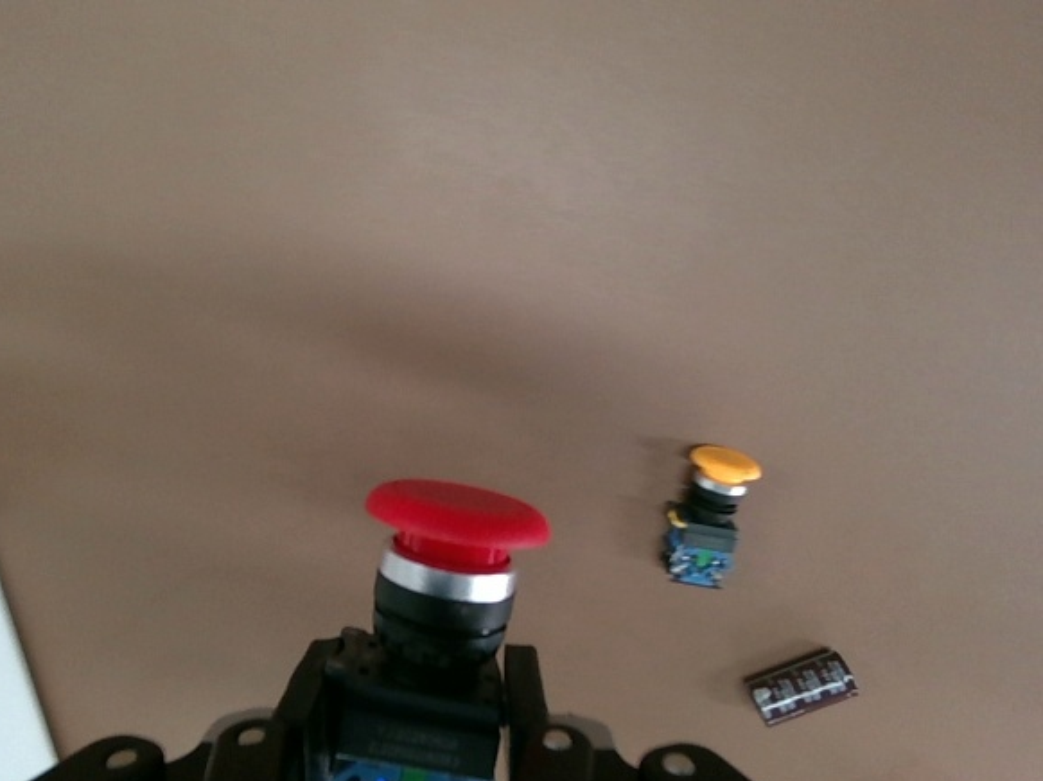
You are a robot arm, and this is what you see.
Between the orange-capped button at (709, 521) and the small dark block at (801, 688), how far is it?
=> Looks like 13.7 cm.
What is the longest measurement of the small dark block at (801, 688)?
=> Estimated 6.3 cm.
